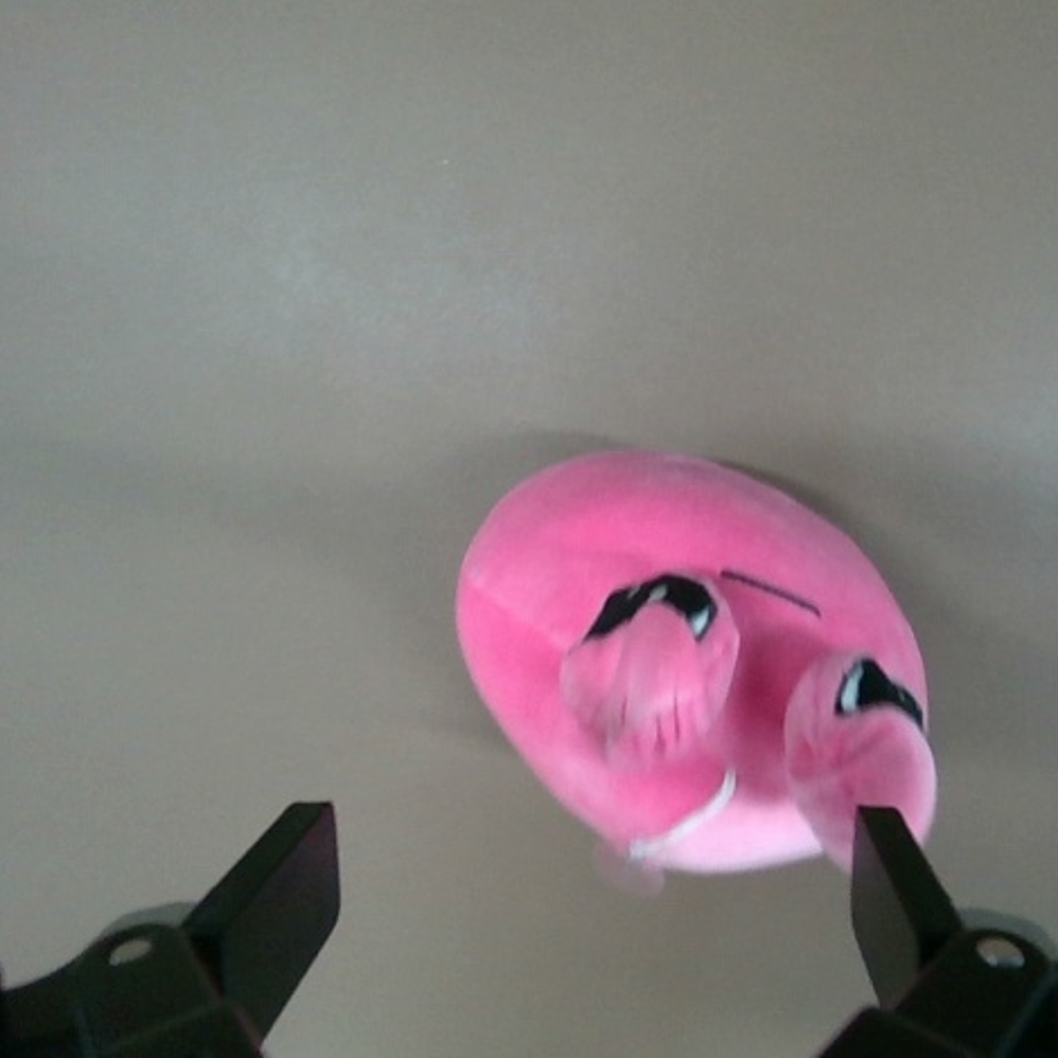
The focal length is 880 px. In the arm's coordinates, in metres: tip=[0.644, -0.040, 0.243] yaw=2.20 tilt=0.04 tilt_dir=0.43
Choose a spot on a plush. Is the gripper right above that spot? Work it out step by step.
Plush: at (691, 653)
Where the gripper would land: (612, 733)
Offset right in the image ≈ 0.020 m
Offset up in the image ≈ 0.021 m
Image right, in the arm's axes = (cos(yaw), sin(yaw)) = (cos(2.20), sin(2.20)) = (-0.589, 0.808)
Image up, in the arm's axes = (-sin(yaw), cos(yaw)) = (-0.808, -0.589)
Move = offset right * image right + offset up * image up = 0.020 * (-0.589, 0.808) + 0.021 * (-0.808, -0.589) = (-0.029, 0.004) m
Goal = tip + move = (0.644, -0.040) + (-0.029, 0.004) = (0.615, -0.036) m
Distance to move = sqrt((-0.029)^2 + 0.004^2) = 0.029 m
Lined up (within 0.02 m)? 0.029 >= 0.02, so no
